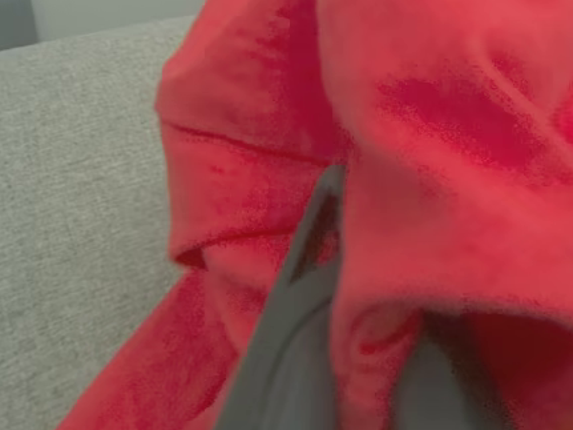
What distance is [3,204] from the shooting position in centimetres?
21.7

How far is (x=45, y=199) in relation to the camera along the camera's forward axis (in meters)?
0.218

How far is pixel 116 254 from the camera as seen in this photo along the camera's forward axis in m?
0.200

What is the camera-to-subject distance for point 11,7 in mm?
553

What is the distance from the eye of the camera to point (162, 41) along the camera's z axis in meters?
0.300

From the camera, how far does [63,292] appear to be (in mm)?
191

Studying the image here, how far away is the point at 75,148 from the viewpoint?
0.771 feet

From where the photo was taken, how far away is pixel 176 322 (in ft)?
0.567
